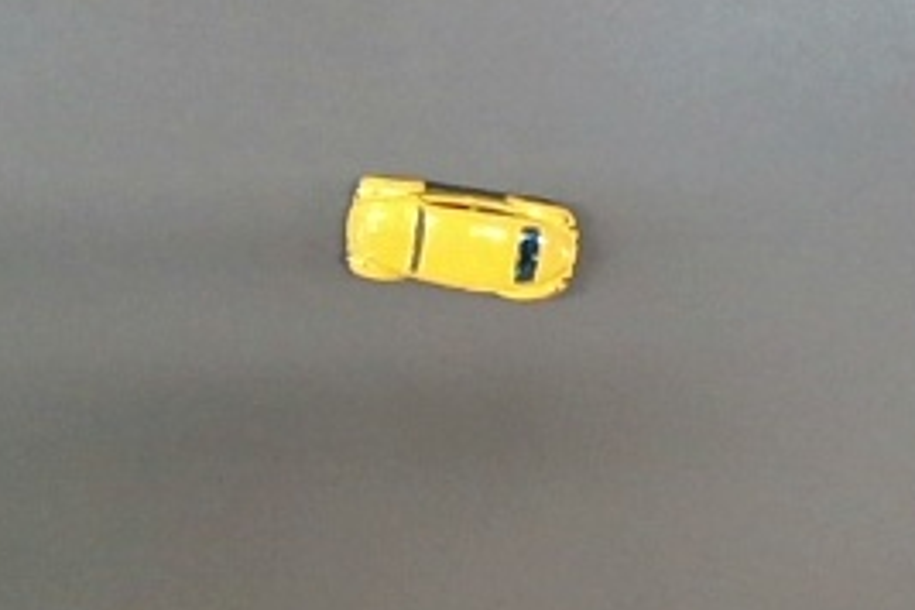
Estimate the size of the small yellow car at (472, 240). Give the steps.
True size ~ 10.4 cm
Opposite edges: (347, 222), (577, 256)
Size in the image = sqrt((577 - 347)**2 + (256 - 222)**2) = 232 px
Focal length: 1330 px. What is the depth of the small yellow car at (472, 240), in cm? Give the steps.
Distance from the camera = focal length * true size / size in the image = 1330 * 10.4 / 232 = 59.6 cm
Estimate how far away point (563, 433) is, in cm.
62.5
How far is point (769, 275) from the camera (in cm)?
61.7
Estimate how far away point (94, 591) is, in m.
0.636
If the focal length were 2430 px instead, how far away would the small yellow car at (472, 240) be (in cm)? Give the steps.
Distance from the camera = focal length * true size / size in the image = 2430 * 10.4 / 232 = 108.9 cm
